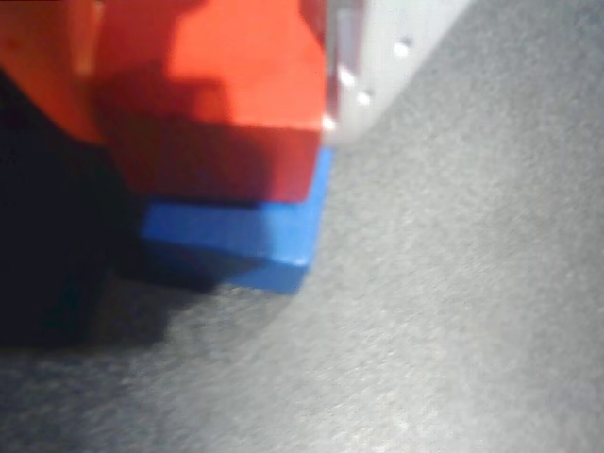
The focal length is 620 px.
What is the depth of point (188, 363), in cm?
10.6
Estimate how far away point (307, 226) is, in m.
0.098
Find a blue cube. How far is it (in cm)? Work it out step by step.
Position in the image: (259, 245)
Endpoints: (161, 201), (319, 222)
Size in pixels = sqrt((319 - 161)^2 + (222 - 201)^2) = 159 px
True size: about 2.5 cm
Depth = focal length * true size / size in pixels = 620 * 2.5 / 159 = 9.7 cm
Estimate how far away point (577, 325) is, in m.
0.116
